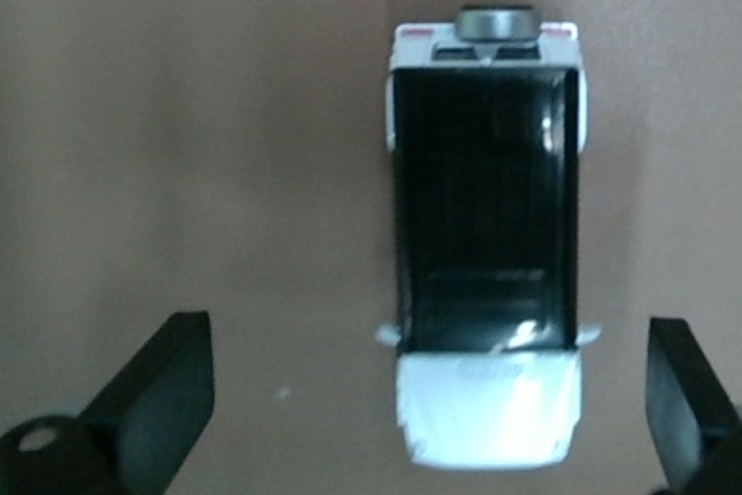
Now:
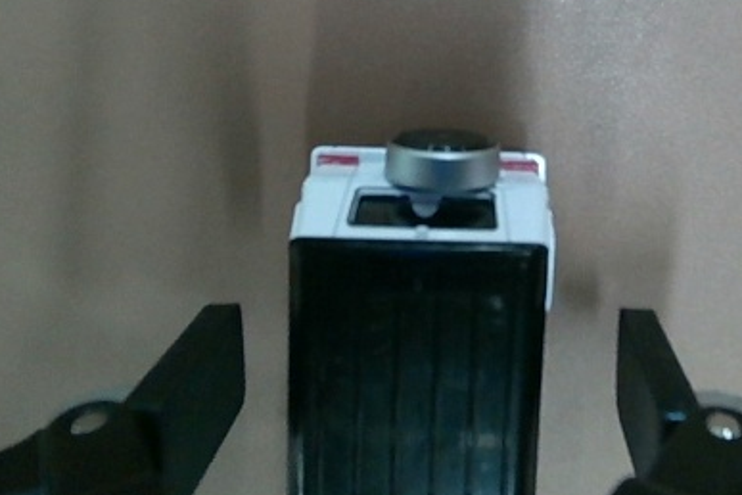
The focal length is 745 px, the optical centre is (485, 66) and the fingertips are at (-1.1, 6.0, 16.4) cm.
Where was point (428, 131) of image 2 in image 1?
[485, 4]
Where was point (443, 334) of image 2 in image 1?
[504, 133]
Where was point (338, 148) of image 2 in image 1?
[416, 24]
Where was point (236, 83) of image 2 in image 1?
out of view
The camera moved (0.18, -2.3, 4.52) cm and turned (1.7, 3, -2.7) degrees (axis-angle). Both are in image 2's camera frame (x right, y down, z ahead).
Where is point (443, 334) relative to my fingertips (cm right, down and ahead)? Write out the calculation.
Same point in image 1: (504, 133)
Lens distortion: small
With the camera's turn undone = (504, 133) rotated by (-1.7, -3, 2.7) degrees = (461, 155)
Shift in y = 155 - 334 = -179 px
Pixels from centre = 155 - 66 = 89 px
Depth = (focal length * move down - pixels from centre * move ahead) / shift = (745 * (-2.3) - 89 * 4.52) / (-179) = (-1713.5 - 402.28) / (-179) = -2115.78 / (-179) = 11.8 cm
Right of the camera = (x - centre x) * depth / focal length = (443 - 485) * 11.8 / 745 = -0.7 cm
Down from the camera = (y - centre y) * depth / focal length = (334 - 66) * 11.8 / 745 = 4.2 cm
Offset = (right, down, depth) - fingertips = (-0.7, 4.2, 11.8) - (-1.1, 6.0, 16.4) = (0.4, -1.8, -4.6) cm
Between the fingers? no
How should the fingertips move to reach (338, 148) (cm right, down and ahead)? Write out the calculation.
Same point in image 1: (416, 24)
Lens distortion: small
With the camera's turn undone = (416, 24) rotated by (-1.7, -3, 2.7) degrees = (378, 42)
Shift in y = 42 - 148 = -106 px
Pixels from centre = 42 - 66 = -24 px
Depth = (focal length * move down - pixels from centre * move ahead) / shift = (745 * (-2.3) - (-24) * 4.52) / (-106) = (-1713.5 - (-108.48)) / (-106) = -1605.02 / (-106) = 15.1 cm
Right of the camera = (x - centre x) * depth / focal length = (338 - 485) * 15.1 / 745 = -3.0 cm
Down from the camera = (y - centre y) * depth / focal length = (148 - 66) * 15.1 / 745 = 1.7 cm
Offset = (right, down, depth) - fingertips = (-3.0, 1.7, 15.1) - (-1.1, 6.0, 16.4) = (-1.9, -4.3, -1.3) cm
Between the fingers? no
